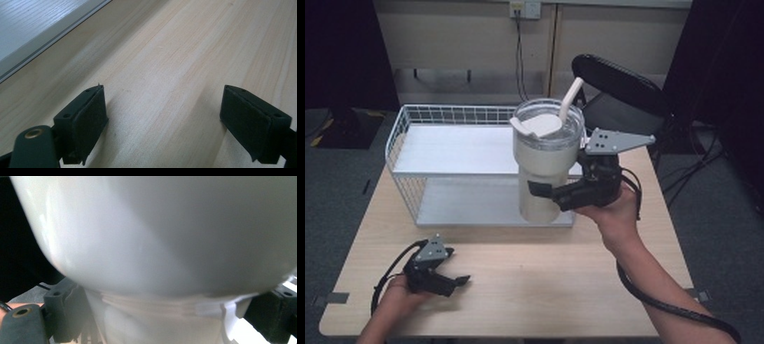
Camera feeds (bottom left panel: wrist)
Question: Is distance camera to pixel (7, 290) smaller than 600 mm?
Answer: No

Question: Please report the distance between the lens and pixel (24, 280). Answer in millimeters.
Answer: About 1293 mm

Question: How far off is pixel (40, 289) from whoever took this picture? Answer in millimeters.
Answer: About 1565 mm

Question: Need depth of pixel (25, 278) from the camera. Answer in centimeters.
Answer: About 129.2 cm

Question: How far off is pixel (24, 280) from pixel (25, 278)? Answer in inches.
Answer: About 1.1 in

